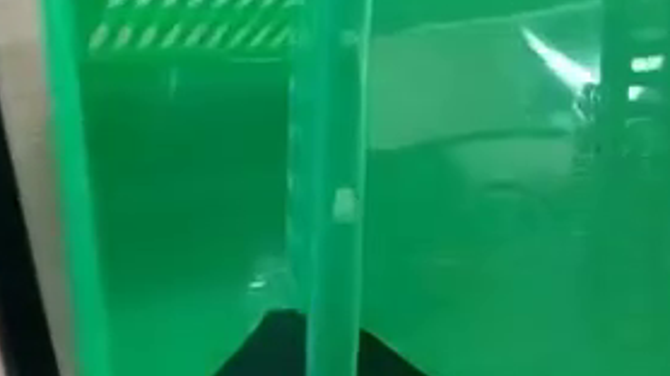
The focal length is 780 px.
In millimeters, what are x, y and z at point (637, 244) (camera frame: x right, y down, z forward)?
(78, 15, 213)

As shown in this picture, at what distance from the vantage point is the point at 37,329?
186mm

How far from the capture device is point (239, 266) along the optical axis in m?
0.238

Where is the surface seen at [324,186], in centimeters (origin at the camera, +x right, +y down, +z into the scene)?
(-0.1, 0.0, 7.5)

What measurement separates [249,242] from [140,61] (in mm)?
64

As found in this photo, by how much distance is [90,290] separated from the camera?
164mm

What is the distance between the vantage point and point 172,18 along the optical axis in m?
0.214

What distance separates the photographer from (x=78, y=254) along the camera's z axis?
164mm

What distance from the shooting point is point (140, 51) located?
0.226 m

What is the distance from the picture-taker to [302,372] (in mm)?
82

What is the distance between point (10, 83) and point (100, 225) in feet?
0.153

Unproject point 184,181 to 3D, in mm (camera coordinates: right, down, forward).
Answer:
(-46, -2, 233)

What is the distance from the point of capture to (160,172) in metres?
0.229

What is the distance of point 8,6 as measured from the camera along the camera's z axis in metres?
0.220

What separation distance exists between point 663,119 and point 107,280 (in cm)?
15.6

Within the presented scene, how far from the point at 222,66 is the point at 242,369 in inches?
6.68
